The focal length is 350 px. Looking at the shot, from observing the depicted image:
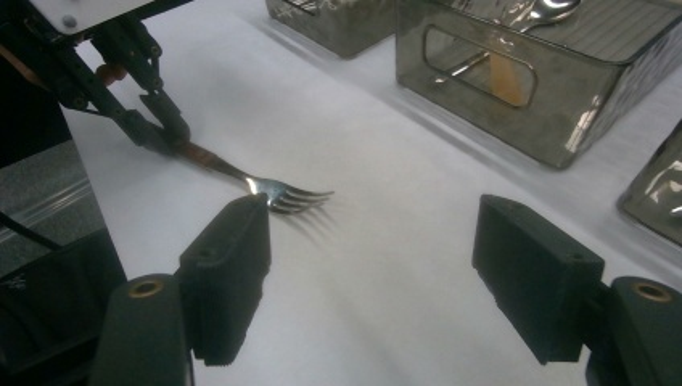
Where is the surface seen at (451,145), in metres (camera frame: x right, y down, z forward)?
(0.078, -0.033, 0.245)

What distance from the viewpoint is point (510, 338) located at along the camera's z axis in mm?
164

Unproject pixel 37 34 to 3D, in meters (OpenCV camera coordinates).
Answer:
(-0.170, -0.089, 0.196)

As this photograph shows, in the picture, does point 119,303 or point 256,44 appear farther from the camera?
point 256,44

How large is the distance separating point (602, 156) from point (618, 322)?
20.9cm

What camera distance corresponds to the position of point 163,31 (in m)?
0.411

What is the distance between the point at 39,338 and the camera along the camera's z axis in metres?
0.266

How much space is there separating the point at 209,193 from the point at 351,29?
0.189 metres

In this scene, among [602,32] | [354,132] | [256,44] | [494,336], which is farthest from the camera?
[256,44]

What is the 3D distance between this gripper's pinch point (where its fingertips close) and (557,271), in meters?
0.056

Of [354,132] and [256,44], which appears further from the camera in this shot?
[256,44]

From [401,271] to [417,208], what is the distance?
0.143ft

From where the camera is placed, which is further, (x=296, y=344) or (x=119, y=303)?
(x=296, y=344)

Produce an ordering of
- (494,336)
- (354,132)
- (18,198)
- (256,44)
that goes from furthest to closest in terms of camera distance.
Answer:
1. (18,198)
2. (256,44)
3. (354,132)
4. (494,336)

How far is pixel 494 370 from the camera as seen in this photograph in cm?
15.7

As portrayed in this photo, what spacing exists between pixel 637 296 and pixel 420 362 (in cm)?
11.9

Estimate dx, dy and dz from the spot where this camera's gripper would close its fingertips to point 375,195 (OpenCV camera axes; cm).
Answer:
(1.4, -0.5, 11.4)

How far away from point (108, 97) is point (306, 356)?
0.679 ft

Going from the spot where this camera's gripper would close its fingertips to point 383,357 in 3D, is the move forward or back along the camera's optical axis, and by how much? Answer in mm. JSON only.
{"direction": "forward", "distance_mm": 53}

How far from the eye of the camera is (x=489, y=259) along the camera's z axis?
0.093m

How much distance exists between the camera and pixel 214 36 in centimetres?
38.8

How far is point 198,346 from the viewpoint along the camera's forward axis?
0.069 m

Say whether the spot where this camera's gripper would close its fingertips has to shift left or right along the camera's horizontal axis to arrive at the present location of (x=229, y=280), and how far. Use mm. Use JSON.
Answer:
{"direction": "left", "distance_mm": 31}

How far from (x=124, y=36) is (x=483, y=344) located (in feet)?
0.928

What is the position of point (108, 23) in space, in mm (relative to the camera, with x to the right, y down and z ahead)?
(-148, -108, 221)

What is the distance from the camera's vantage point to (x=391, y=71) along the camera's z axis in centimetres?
30.9

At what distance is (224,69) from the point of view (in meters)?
0.344
